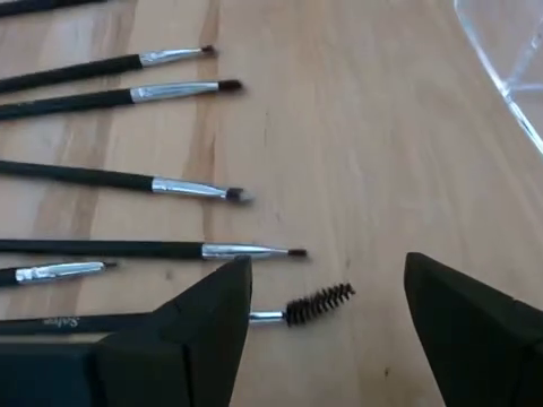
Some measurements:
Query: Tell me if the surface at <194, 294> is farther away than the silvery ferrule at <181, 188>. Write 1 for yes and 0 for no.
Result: 0
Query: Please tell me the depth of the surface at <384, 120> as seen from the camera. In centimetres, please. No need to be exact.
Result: 16 cm
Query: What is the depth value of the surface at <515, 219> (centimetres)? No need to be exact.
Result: 13 cm
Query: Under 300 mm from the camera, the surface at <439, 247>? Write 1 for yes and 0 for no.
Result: 1
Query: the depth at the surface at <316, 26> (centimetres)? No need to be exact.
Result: 19 cm
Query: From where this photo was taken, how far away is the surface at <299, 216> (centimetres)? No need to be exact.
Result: 14 cm
